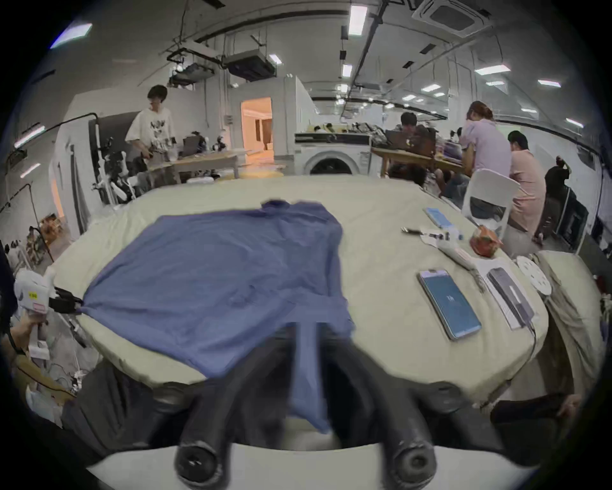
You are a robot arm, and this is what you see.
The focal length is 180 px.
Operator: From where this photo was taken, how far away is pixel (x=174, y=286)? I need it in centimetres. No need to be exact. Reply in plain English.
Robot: It's 26 cm away.
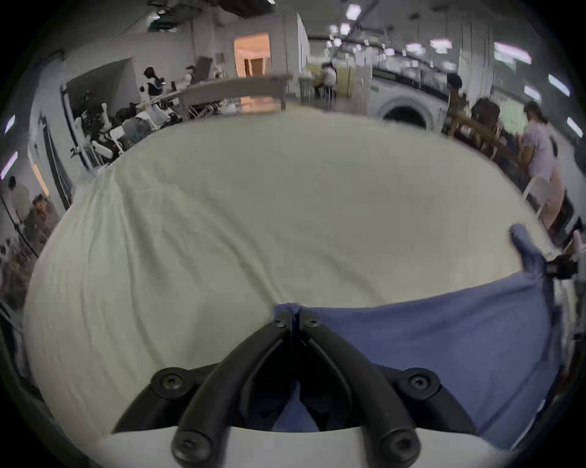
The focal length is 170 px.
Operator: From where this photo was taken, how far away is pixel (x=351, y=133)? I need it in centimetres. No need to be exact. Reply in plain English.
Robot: It's 43 cm away.
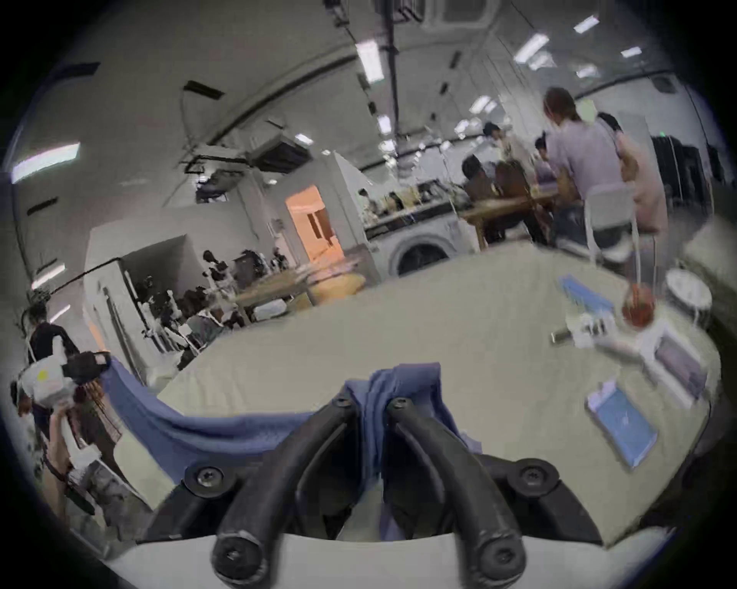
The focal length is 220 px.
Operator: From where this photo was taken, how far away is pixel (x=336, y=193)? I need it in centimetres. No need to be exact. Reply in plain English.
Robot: It's 571 cm away.
